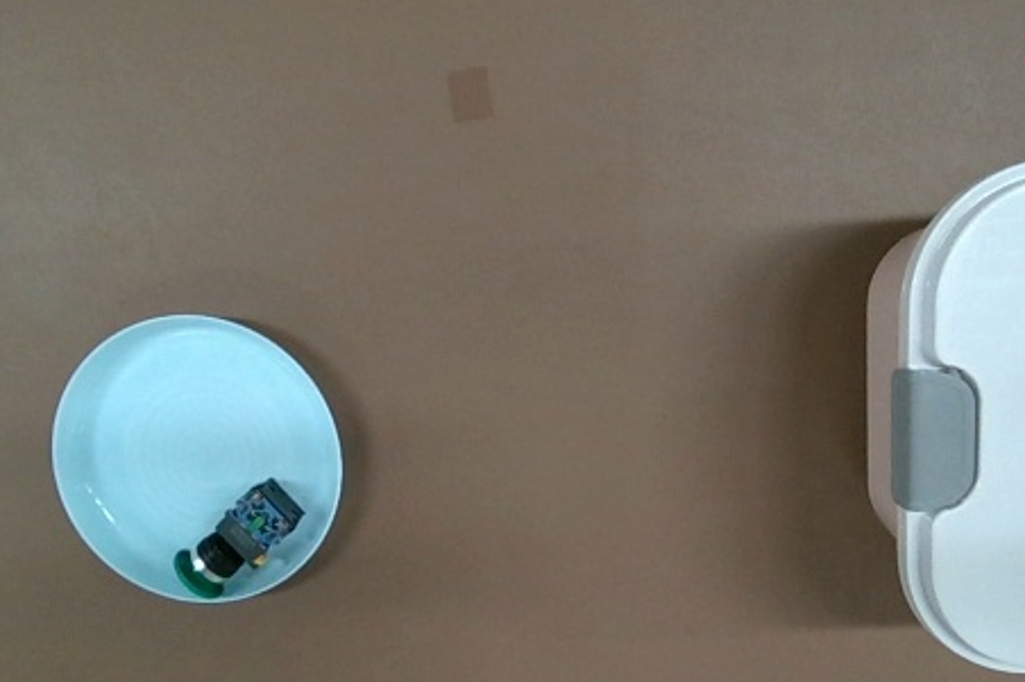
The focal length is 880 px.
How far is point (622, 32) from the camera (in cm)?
51.5
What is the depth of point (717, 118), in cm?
52.0
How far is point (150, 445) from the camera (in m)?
0.57
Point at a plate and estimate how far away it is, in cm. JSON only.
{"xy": [184, 411], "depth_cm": 56.3}
